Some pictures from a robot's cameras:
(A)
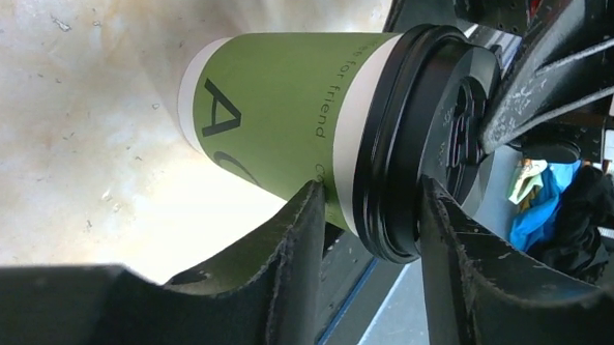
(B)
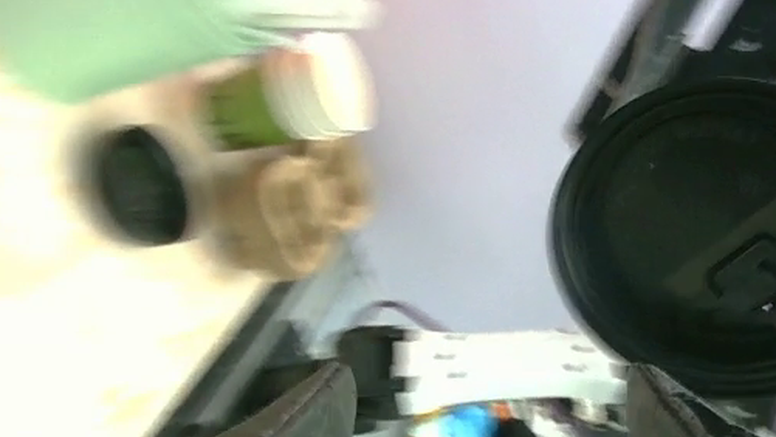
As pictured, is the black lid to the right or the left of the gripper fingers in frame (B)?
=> Right
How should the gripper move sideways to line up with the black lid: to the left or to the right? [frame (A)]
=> Right
